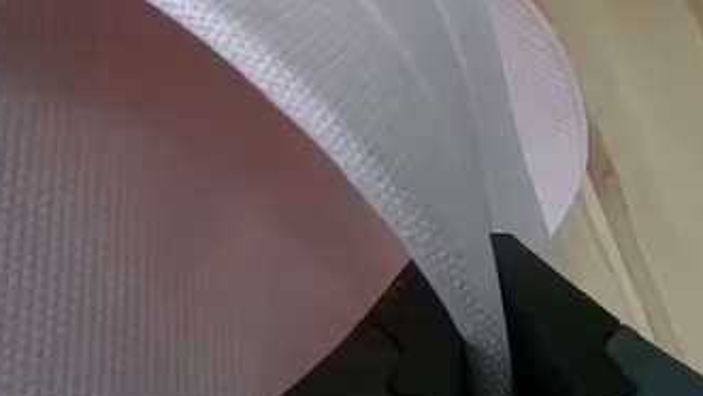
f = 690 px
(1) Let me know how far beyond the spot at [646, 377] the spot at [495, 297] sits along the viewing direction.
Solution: roughly 21 mm
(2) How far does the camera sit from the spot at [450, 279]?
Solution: roughly 74 mm
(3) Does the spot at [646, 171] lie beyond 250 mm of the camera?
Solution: yes
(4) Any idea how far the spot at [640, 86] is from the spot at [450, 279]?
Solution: roughly 348 mm
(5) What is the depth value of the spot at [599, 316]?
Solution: roughly 74 mm
